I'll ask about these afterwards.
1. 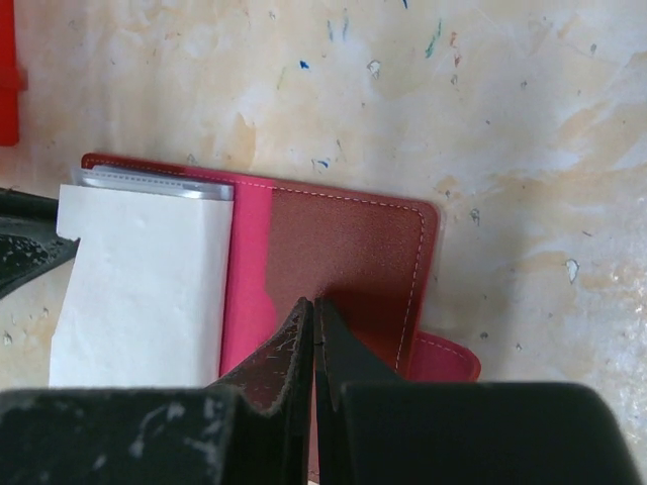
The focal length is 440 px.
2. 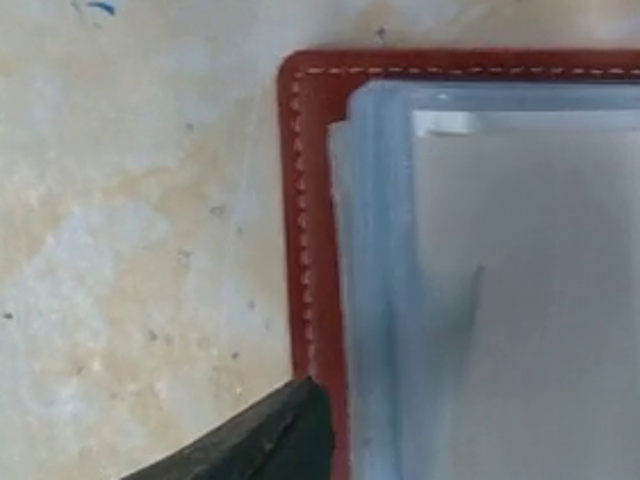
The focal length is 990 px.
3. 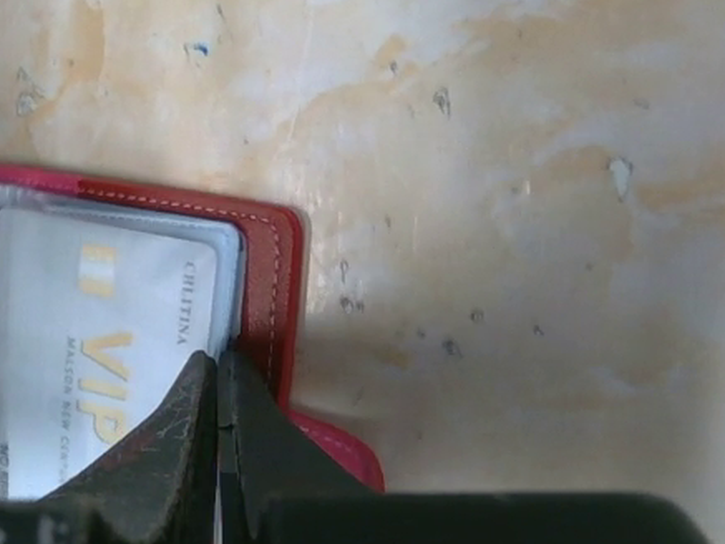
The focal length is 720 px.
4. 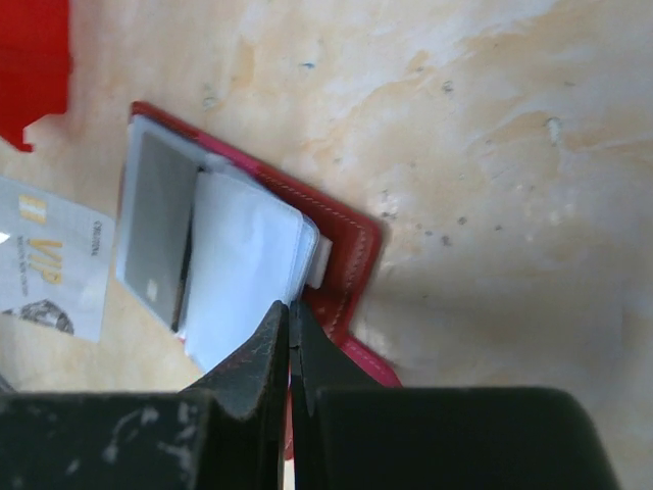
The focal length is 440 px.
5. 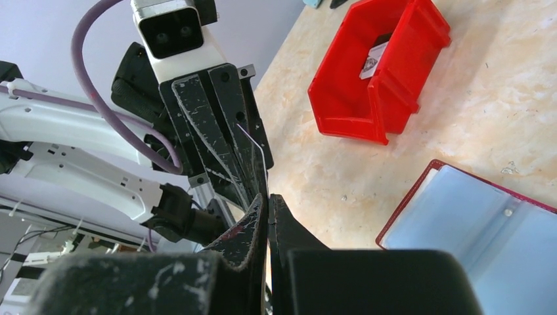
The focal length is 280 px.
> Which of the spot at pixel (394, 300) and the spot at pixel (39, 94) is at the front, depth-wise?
The spot at pixel (394, 300) is in front.
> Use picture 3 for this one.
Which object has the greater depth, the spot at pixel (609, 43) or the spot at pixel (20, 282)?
the spot at pixel (20, 282)
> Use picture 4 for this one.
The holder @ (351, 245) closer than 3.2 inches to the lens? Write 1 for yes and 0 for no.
0
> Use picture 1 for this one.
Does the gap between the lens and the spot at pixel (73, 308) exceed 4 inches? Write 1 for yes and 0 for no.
1
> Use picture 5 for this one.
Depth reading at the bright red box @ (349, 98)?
Roughly 16.0 inches.
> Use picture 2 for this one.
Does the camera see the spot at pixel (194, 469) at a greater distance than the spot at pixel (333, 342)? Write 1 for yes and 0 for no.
0
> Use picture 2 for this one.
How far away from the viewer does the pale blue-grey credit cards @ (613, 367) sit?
5.8 inches from the camera.
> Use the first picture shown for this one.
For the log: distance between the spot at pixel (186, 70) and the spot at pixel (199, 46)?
~0.4 inches
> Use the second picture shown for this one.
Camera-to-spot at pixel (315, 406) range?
5.5 inches or so.
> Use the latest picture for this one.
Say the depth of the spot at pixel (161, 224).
19.5 inches or so.
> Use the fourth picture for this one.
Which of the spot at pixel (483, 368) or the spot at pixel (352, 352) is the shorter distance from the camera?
The spot at pixel (483, 368), I think.
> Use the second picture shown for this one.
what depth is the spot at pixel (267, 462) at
Depth: 4.7 inches.
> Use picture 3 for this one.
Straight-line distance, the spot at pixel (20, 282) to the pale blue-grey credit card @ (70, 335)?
~0.7 inches
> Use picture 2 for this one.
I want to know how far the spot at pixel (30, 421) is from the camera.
7.3 inches.
